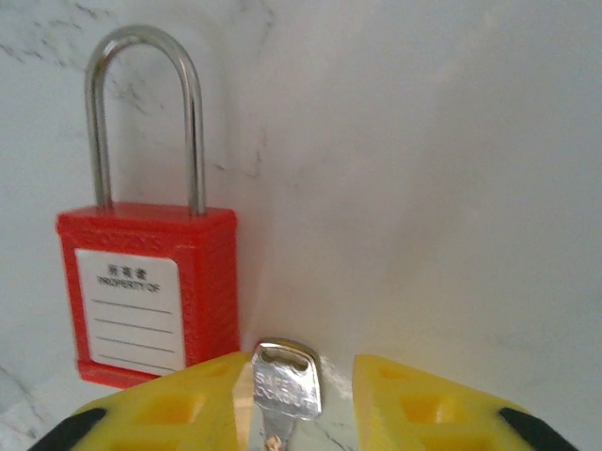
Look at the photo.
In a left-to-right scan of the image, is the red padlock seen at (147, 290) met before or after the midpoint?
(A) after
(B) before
B
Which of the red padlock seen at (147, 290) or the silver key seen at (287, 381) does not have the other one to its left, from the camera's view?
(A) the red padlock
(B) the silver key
A
